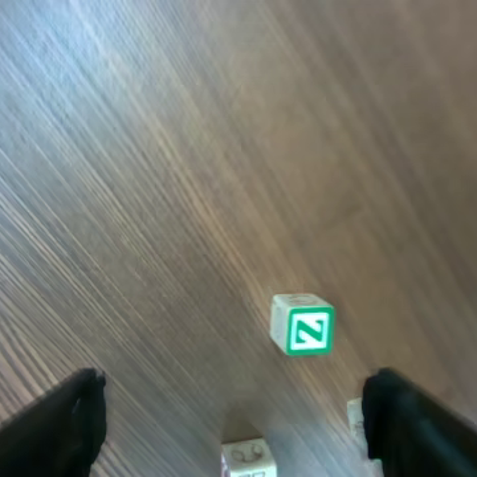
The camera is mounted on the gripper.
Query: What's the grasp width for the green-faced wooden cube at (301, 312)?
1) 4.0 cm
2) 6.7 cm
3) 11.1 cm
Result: 1
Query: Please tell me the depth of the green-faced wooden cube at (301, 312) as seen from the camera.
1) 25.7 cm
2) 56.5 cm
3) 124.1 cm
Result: 1
